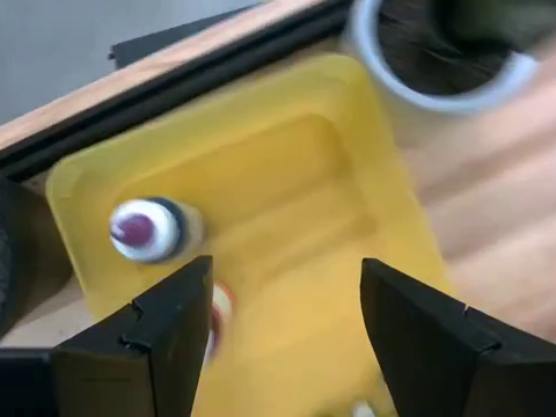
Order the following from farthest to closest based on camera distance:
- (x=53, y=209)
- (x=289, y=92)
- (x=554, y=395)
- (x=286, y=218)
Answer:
1. (x=286, y=218)
2. (x=289, y=92)
3. (x=53, y=209)
4. (x=554, y=395)

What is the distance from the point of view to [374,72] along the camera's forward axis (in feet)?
0.64

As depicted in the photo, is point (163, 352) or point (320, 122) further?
point (320, 122)

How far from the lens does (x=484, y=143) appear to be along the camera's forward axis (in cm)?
26.9

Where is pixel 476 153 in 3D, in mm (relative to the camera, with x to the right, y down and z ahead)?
(139, -39, 269)

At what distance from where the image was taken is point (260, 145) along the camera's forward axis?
0.868 feet

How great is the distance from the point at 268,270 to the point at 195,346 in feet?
0.58

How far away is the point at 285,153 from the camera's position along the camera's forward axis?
10.42 inches

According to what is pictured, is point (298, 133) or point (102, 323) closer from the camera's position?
point (102, 323)

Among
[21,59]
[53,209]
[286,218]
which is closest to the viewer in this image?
[53,209]

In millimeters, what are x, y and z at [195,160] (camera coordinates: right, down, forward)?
(-59, -34, 262)

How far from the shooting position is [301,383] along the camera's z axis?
25.7cm

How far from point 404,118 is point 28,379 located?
0.888ft

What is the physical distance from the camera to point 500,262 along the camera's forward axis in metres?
0.27

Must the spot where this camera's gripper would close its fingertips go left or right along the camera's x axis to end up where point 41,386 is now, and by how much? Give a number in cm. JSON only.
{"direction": "left", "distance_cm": 2.7}

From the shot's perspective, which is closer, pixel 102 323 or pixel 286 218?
pixel 102 323

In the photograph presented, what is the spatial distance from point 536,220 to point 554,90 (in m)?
0.09

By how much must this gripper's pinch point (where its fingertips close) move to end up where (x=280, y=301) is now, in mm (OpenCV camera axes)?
(-3, 44, 149)

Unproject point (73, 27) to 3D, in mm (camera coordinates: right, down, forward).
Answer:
(-564, -500, 1001)

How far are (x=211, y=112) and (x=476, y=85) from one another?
14.2 cm

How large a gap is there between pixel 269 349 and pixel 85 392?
23.3cm

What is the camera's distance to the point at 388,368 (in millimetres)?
90

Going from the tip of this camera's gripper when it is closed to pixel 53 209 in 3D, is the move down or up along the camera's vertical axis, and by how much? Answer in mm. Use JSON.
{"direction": "up", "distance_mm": 20}

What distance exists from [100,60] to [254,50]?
93.3cm

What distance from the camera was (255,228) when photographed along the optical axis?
26.1cm

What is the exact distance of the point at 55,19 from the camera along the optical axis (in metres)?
1.00

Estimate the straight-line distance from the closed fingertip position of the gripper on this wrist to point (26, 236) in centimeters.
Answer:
14.3
